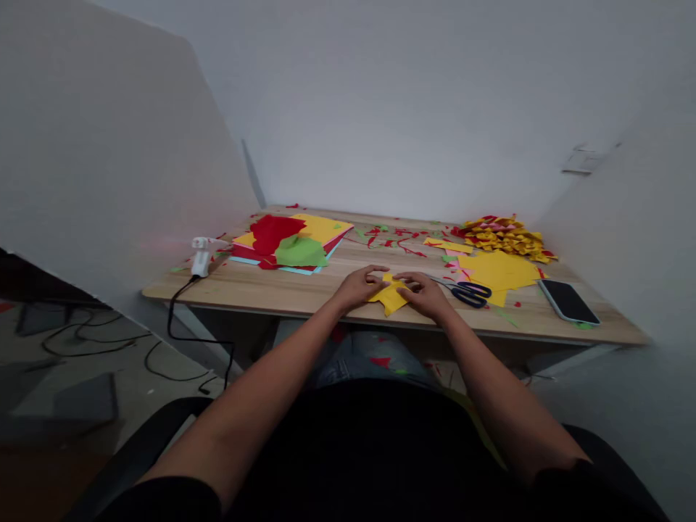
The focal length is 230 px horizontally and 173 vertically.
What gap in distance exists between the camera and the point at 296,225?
1.969 feet

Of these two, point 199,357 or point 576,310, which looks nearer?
point 576,310

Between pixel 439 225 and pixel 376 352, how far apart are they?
2.129 ft

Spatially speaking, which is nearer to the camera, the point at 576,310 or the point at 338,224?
the point at 576,310

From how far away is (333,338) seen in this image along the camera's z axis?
0.495 meters

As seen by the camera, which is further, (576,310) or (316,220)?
(316,220)

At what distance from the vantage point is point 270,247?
57.5cm

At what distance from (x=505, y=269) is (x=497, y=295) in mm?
150

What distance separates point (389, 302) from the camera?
44.4cm

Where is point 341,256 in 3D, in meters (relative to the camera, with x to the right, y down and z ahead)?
(-0.016, -0.016, 0.600)

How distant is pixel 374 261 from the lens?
58.7 cm

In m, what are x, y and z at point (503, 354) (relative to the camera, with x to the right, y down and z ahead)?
(0.500, 0.403, 0.688)

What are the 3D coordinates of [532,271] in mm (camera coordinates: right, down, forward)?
(507, 39, 573)

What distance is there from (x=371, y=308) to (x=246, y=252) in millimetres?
368

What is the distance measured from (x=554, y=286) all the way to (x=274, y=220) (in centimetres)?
73.2

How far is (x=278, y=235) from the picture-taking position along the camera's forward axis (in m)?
0.582

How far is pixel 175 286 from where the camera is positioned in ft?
1.564

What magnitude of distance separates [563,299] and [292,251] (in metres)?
0.659

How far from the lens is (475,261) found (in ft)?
1.984

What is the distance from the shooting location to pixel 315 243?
0.626 meters

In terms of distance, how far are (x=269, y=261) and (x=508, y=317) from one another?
20.91 inches
